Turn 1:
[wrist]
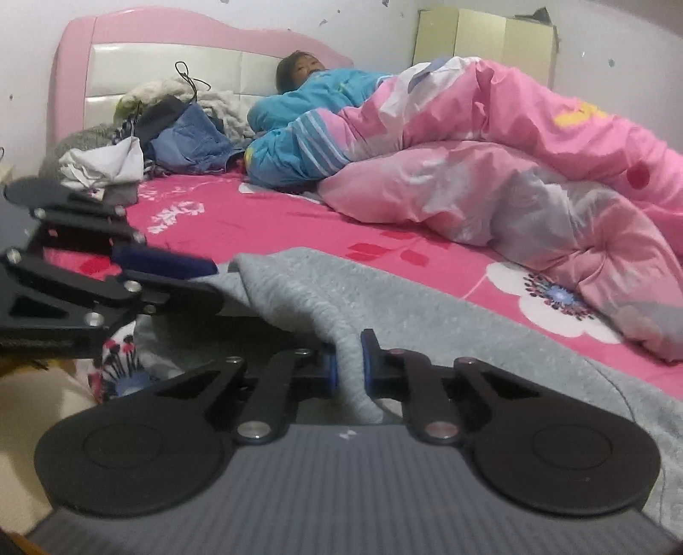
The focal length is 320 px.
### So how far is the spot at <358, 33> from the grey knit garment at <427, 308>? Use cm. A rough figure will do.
About 199 centimeters, straight-line.

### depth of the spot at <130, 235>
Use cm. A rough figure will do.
Looks like 14 centimeters.

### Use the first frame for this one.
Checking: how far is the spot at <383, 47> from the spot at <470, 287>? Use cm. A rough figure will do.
Straight line: 210 centimeters.

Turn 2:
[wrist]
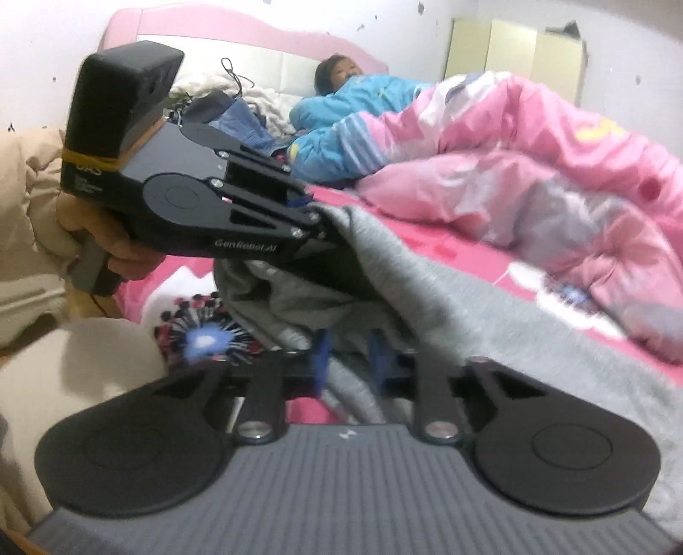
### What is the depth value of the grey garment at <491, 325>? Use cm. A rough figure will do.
It's about 26 centimeters away.

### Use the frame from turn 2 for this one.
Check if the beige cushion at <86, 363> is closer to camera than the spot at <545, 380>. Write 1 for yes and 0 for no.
1

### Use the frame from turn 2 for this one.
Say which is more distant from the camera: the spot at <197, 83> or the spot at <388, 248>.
That's the spot at <197, 83>.

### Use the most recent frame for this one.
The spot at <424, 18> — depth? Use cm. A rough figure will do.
That's 175 centimeters.

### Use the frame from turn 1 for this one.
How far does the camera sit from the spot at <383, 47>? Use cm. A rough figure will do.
183 centimeters.

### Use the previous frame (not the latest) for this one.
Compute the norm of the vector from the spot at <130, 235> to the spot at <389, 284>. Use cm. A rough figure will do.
Close to 22 centimeters.

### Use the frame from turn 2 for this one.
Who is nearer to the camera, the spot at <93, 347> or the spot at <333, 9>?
The spot at <93, 347> is in front.

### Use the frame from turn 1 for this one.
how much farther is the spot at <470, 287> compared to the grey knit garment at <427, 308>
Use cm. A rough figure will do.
By about 13 centimeters.

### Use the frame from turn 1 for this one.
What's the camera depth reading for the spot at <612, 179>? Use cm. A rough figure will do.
That's 37 centimeters.

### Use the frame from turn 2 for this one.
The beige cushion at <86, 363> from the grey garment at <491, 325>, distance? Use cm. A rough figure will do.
It comes to 33 centimeters.

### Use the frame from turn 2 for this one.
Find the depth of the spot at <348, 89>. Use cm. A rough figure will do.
Close to 88 centimeters.

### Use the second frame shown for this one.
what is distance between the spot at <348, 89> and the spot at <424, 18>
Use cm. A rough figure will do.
roughly 161 centimeters

